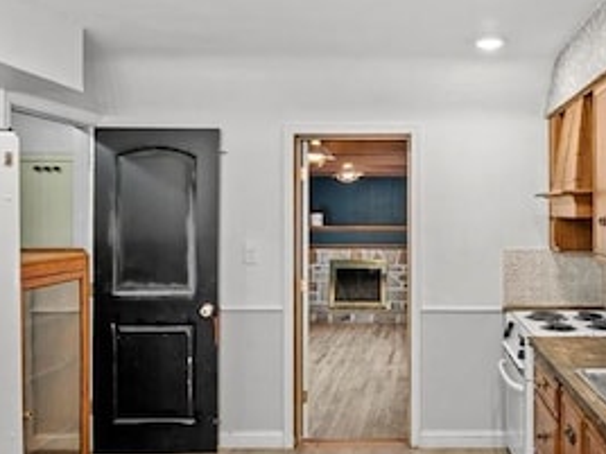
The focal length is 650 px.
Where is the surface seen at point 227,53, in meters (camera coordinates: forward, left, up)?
(4.01, 0.42, 1.05)

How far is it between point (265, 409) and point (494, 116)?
244 cm

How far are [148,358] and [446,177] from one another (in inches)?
87.9

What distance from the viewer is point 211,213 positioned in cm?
437

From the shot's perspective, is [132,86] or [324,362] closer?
[132,86]

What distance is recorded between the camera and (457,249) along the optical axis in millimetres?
4184

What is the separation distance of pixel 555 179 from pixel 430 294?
1.10 meters

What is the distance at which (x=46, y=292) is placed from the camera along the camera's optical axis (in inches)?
127

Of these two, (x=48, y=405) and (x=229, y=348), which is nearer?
(x=48, y=405)

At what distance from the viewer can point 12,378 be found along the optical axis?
2.00 meters

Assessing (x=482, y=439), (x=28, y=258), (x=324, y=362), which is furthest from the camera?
(x=324, y=362)

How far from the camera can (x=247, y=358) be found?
14.6 feet

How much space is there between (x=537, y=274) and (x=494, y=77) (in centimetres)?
131

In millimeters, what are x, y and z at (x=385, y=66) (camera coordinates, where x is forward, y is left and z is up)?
(4059, -537, 1019)

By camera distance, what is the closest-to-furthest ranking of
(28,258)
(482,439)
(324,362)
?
(28,258)
(482,439)
(324,362)

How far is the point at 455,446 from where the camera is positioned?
13.7 ft

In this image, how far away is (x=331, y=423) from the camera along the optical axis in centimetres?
484

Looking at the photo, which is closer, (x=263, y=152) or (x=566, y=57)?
(x=566, y=57)

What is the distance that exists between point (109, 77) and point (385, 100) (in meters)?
1.75

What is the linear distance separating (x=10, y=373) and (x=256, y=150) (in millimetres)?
2634

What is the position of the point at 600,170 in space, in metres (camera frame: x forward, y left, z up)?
(2.84, -1.40, 0.26)

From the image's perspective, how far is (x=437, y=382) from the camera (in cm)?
424

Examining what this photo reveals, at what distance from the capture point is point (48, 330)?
3289 mm
